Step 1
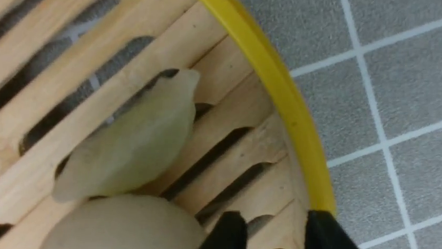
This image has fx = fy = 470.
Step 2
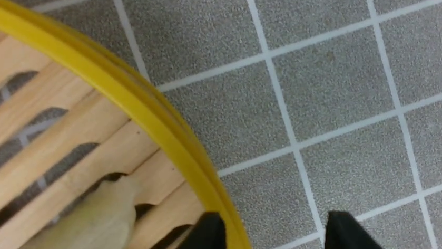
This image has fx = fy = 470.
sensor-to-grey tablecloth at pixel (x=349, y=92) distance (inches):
7
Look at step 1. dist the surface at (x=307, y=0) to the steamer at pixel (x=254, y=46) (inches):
3
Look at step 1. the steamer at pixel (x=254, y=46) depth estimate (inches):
4
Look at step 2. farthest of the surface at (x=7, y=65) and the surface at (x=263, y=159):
surface at (x=263, y=159)
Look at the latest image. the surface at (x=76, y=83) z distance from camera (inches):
6
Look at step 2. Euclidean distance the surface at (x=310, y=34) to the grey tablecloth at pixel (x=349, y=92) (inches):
1
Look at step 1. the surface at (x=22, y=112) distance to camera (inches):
6
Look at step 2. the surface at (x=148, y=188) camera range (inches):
6
